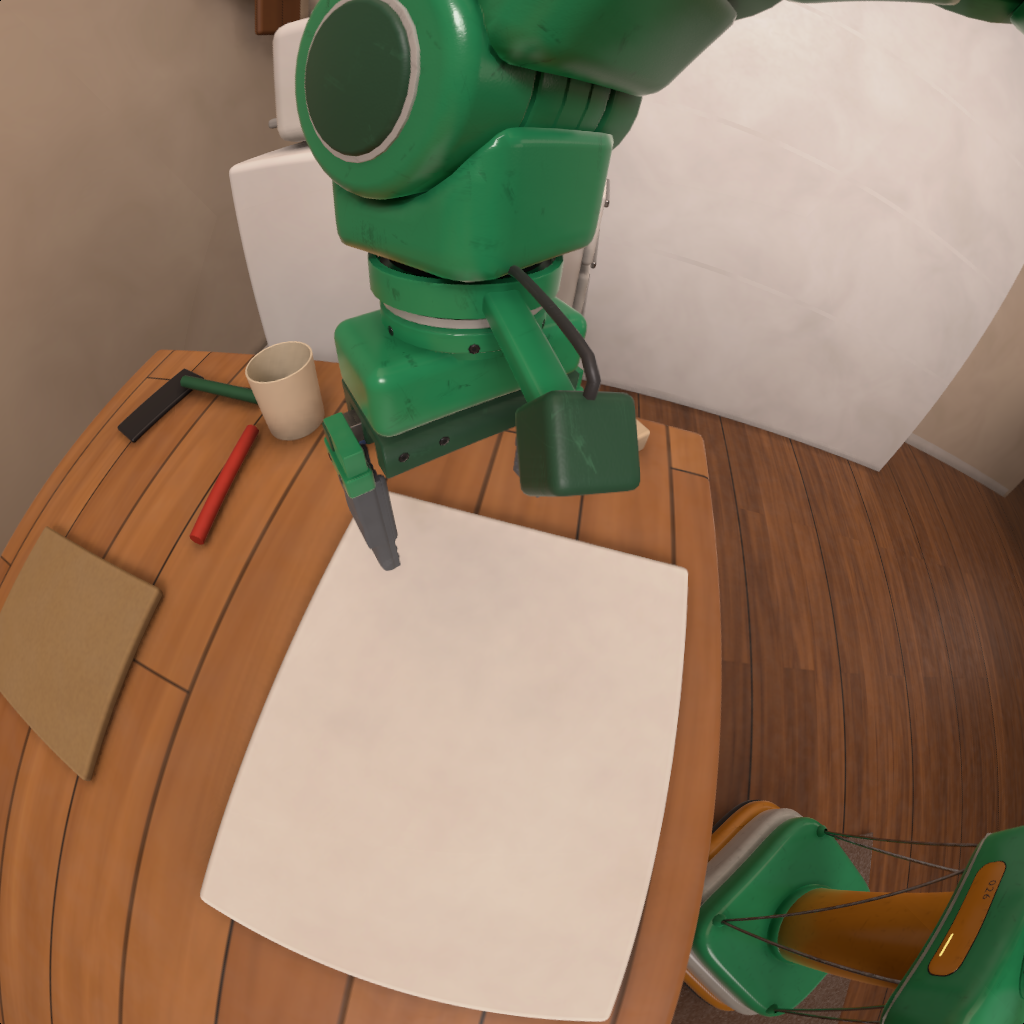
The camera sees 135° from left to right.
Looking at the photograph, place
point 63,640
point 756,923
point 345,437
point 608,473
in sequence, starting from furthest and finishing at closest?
point 756,923
point 63,640
point 345,437
point 608,473

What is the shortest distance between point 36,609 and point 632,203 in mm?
1678

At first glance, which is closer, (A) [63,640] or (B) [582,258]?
(A) [63,640]

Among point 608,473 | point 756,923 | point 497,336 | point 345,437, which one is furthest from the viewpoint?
point 756,923

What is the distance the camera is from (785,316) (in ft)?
4.280

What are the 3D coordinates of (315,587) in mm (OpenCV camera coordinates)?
(-157, 60, 321)

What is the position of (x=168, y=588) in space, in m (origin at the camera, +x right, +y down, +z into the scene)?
(-0.304, 0.068, 0.299)

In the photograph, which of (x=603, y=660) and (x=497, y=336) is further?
(x=603, y=660)

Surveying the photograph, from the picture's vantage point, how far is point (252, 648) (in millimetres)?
284

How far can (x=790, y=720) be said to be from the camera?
1.001 m

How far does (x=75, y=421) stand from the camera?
79.2 cm

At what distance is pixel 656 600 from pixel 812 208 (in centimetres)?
153.1

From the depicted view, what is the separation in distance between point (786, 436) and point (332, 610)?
2.066m

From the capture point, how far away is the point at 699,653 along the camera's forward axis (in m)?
0.318

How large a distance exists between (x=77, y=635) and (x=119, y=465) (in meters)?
0.222

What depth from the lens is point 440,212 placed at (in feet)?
0.291

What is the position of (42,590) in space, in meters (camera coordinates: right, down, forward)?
(-0.482, 0.081, 0.254)

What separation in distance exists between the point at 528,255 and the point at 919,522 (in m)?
2.544

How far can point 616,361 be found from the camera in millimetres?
1670

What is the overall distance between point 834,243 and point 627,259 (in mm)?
776

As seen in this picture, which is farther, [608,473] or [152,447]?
[152,447]

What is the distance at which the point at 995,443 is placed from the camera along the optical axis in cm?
163.4

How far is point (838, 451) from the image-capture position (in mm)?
1709
